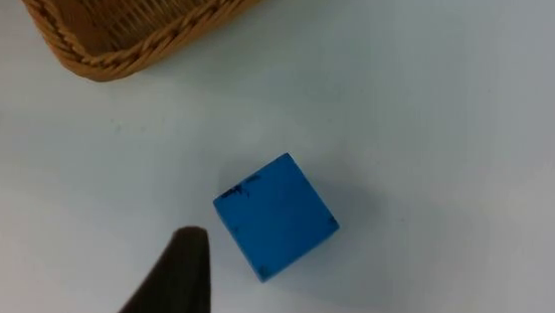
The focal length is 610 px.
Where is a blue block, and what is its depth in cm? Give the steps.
Position in the image: (273, 214)
Edge pixels: (250, 176), (301, 255)
Size in the image = sqrt((301 - 250)^2 + (255 - 176)^2) = 94 px
True size ≈ 4.9 cm
Distance from the camera = focal length * true size / size in the image = 610 * 4.9 / 94 = 31.8 cm
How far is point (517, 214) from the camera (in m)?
0.37
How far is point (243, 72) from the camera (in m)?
0.41
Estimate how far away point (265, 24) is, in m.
0.41
